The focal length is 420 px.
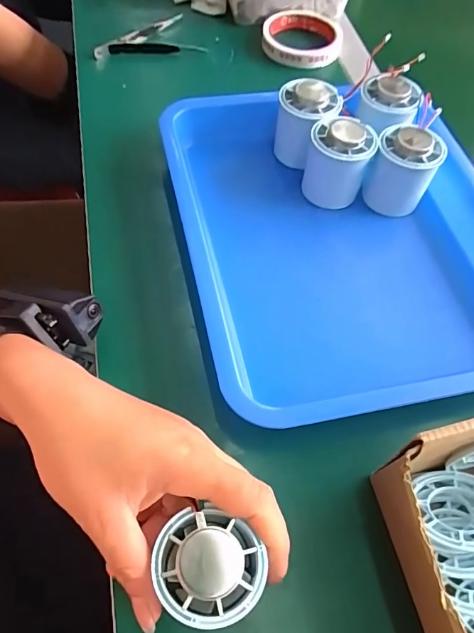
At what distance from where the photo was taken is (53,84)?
0.656 meters

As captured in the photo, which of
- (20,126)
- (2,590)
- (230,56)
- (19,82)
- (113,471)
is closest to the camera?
(113,471)

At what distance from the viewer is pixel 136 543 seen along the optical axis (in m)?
0.186

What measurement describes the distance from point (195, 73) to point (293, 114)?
20.8 cm

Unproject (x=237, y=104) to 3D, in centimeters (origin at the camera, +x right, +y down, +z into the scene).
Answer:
(0.0, -19.2, 43.1)

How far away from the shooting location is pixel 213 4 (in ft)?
1.922

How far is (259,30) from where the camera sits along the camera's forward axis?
55.4cm

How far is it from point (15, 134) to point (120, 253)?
0.568m

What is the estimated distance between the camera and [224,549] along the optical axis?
0.187 m

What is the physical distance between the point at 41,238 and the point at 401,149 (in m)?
0.661

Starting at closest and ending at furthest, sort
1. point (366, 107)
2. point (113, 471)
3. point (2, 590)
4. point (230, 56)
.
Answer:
point (113, 471) → point (2, 590) → point (366, 107) → point (230, 56)

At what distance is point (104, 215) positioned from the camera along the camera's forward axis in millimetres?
384

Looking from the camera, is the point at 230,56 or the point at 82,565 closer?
the point at 82,565

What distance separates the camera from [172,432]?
20.3 centimetres

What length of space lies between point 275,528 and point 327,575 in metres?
0.083

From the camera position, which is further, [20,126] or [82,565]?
[20,126]

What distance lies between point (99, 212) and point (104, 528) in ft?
0.918

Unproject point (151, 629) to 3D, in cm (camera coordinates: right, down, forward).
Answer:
(-4.1, 15.2, 18.3)

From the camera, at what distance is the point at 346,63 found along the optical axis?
0.551m

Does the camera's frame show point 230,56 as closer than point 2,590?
No

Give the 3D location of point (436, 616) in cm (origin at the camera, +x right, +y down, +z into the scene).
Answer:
(9.0, 13.6, 17.2)

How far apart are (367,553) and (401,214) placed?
290 millimetres

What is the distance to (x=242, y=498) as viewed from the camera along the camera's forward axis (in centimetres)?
19.1
